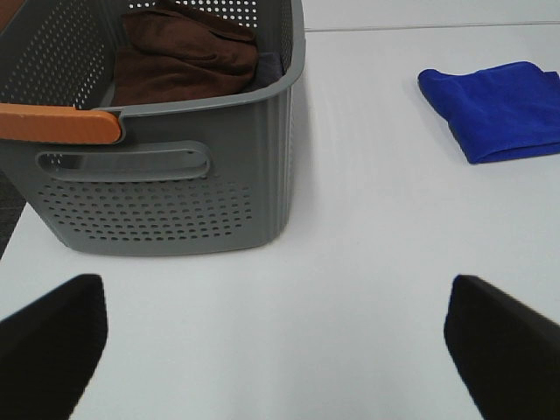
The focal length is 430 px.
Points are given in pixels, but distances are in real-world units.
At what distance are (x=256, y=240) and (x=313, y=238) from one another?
0.059 m

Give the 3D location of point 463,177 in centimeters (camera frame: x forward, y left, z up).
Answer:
(46.9, -20.0, 1.5)

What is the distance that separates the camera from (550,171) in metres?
0.469

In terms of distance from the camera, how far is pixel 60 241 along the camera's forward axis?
1.329 feet

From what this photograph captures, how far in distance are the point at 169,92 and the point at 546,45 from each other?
53.4cm

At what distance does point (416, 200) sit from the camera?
0.451 metres

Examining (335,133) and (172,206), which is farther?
(335,133)

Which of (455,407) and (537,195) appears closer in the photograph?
(455,407)

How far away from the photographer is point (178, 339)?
36.4 centimetres

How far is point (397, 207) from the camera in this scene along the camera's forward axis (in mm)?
445

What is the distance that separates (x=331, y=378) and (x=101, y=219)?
0.228 metres

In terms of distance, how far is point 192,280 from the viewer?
399mm

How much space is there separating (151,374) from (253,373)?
0.081 metres

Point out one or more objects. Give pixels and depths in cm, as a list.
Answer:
- orange handle [57, 122]: 26.7 cm

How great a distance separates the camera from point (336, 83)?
583 millimetres

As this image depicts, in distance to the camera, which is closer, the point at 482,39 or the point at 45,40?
the point at 45,40

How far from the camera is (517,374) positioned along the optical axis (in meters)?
0.090

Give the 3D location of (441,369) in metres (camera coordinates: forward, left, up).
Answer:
(0.341, -0.127, -0.140)
